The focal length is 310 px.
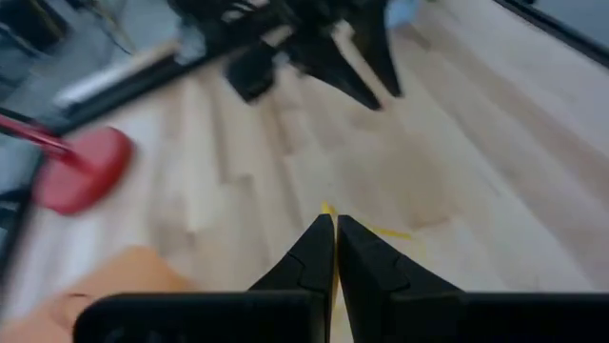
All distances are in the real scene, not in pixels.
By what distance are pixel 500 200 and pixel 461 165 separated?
0.145 feet

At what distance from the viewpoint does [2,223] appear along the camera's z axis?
0.444 meters

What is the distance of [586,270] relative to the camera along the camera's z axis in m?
0.206

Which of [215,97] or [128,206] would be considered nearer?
[128,206]

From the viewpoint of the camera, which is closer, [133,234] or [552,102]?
[552,102]

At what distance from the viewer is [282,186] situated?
332 mm

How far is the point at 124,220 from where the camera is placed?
1.264 ft

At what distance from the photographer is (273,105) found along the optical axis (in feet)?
1.352

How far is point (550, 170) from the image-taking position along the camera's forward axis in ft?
0.817

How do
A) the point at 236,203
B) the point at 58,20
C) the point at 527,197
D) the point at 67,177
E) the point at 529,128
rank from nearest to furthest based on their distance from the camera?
1. the point at 527,197
2. the point at 529,128
3. the point at 236,203
4. the point at 67,177
5. the point at 58,20

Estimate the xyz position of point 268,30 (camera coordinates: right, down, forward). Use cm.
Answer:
(-6.5, -24.2, 51.9)

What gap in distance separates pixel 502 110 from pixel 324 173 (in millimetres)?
182

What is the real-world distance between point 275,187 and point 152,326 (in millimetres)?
300

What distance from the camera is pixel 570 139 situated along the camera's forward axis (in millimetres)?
257

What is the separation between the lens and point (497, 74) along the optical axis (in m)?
0.319

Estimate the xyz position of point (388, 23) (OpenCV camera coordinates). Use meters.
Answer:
(0.108, -0.201, 0.408)

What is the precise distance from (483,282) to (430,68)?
0.794 feet
